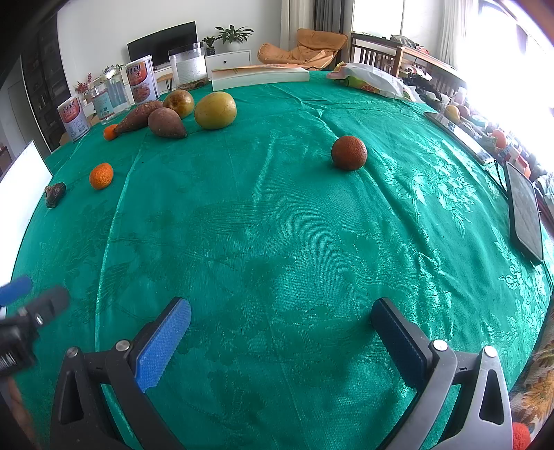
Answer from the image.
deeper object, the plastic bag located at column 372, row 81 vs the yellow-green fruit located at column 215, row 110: The plastic bag
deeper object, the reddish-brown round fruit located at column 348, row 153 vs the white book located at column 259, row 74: The white book
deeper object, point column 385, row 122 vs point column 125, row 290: Point column 385, row 122
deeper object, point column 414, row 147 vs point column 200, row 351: Point column 414, row 147
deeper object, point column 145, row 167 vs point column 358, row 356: Point column 145, row 167
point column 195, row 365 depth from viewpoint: 9.4 cm
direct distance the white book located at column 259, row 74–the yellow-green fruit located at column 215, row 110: 23.4 cm
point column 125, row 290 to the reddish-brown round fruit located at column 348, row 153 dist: 20.4 cm
